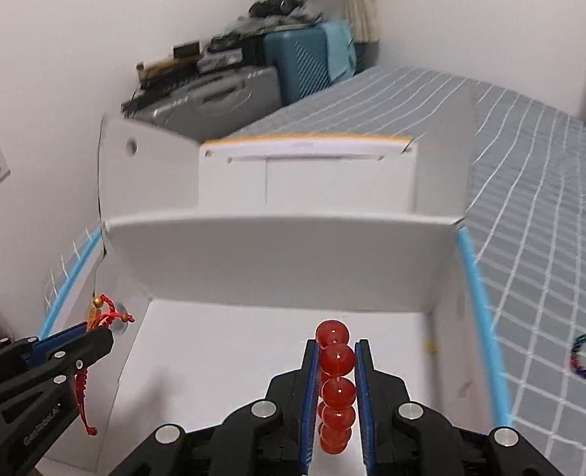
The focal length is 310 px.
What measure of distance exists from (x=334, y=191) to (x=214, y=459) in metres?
0.421

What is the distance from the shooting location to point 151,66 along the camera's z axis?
739mm

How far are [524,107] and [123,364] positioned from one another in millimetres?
1176

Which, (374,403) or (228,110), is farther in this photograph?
(228,110)

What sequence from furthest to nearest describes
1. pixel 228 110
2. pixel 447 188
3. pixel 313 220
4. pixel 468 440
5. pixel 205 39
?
pixel 205 39 > pixel 228 110 > pixel 447 188 > pixel 313 220 > pixel 468 440

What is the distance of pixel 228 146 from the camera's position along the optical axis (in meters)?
0.481

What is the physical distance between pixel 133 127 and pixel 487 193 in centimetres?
55.3

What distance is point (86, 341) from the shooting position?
145 millimetres

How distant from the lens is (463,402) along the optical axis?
0.532ft

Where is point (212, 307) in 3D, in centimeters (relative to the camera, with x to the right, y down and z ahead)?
(-9.1, 7.4, 33.3)

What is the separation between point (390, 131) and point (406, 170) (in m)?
0.312

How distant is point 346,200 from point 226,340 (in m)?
0.262

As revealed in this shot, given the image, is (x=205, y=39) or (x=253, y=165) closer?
(x=253, y=165)

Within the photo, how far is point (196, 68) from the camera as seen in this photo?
32.22 inches

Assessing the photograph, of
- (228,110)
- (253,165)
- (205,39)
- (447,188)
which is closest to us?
(447,188)

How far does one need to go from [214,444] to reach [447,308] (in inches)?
8.66

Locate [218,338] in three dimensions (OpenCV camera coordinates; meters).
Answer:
(-0.079, 0.101, 0.302)

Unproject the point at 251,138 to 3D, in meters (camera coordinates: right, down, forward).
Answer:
(-0.069, -0.159, 0.479)

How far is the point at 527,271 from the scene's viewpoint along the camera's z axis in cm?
31.7

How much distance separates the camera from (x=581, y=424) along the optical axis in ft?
0.505

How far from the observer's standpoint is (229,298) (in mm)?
321

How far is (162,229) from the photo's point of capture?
269mm

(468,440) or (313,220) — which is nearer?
(468,440)
